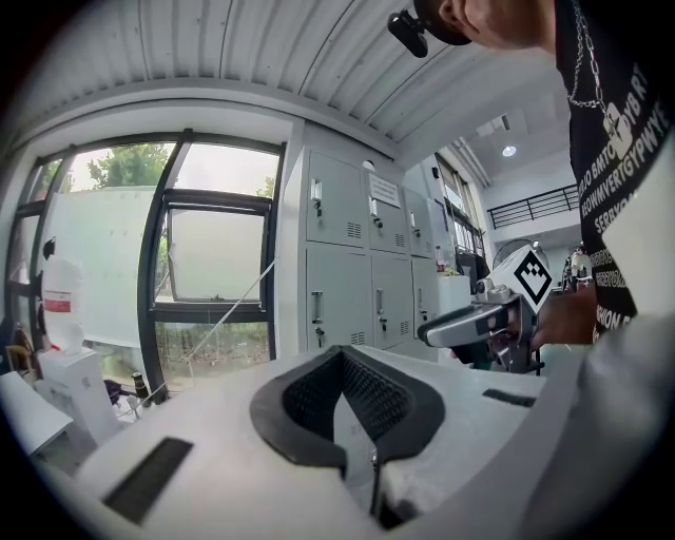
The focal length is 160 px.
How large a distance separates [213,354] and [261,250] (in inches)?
35.57

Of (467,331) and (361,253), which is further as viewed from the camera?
(361,253)

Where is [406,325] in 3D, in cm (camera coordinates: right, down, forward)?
(33.8, 29.0, 75.6)

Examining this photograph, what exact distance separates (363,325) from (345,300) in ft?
0.448

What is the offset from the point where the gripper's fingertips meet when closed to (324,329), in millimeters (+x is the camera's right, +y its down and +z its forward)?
(-64, 161, 428)

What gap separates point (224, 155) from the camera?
108.5 cm

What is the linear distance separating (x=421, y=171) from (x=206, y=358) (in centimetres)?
330.4

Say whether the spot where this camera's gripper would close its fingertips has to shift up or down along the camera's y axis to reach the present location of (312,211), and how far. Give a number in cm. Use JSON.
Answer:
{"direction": "up", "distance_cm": 26.9}

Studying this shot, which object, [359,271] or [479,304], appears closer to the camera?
[479,304]

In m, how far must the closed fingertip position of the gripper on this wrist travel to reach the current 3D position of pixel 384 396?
0.050

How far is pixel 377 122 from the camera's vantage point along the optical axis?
1.355 m

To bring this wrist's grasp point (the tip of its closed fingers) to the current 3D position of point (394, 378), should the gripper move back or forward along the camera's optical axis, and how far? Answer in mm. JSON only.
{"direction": "back", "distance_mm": 48}

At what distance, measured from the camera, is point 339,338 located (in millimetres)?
562

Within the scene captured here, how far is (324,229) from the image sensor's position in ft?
1.946

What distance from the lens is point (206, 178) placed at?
3.279 ft

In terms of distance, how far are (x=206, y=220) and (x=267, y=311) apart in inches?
34.22

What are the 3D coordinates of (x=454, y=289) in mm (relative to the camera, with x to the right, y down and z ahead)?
(782, 144, 960)

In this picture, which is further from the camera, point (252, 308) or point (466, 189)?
point (466, 189)

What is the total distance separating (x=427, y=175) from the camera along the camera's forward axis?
6.987 ft

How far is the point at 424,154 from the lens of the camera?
4.862ft

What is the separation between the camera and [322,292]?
0.554 meters

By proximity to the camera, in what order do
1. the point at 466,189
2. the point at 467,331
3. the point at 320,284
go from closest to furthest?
the point at 467,331 < the point at 320,284 < the point at 466,189

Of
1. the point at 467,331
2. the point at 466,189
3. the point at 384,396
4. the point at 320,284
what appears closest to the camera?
the point at 384,396

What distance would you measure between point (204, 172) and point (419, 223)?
1.743 m

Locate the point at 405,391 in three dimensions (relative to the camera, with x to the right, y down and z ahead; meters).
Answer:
(0.026, 0.050, 0.052)

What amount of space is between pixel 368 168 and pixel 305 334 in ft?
2.889

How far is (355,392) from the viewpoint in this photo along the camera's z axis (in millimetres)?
83
